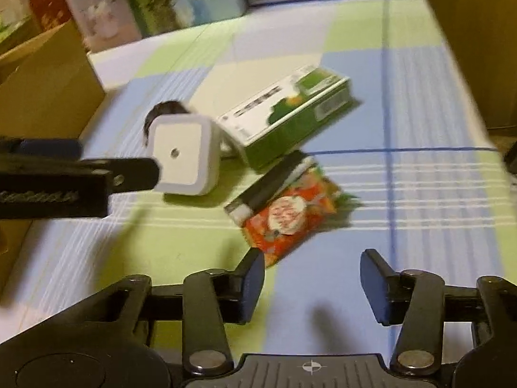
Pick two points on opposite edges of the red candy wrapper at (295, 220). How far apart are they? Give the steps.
Real size ≈ 3.3 cm
Edge pixels: (276, 198), (307, 234)
Size in the image = √((307 - 276)² + (234 - 198)²) = 48 px
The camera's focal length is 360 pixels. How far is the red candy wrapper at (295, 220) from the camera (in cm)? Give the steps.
Distance = focal length × real size / size in the image = 360 × 3.3 / 48 = 24.8 cm
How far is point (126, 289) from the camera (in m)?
0.08
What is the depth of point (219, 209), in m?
0.28
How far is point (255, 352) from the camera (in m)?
0.19
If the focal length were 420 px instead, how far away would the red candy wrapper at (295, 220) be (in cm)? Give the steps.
Distance = focal length × real size / size in the image = 420 × 3.3 / 48 = 28.9 cm
